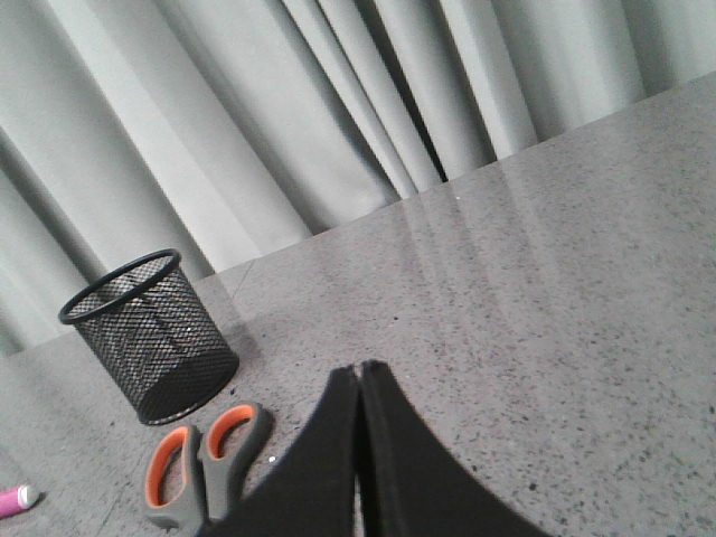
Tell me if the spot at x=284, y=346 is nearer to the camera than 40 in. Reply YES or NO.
YES
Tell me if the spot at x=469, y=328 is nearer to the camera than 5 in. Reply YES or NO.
NO
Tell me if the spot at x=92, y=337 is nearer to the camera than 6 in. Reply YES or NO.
NO
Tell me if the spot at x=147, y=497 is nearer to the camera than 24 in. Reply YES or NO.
YES
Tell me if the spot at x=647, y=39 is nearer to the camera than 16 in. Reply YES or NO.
NO
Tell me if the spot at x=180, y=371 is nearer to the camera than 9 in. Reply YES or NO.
NO
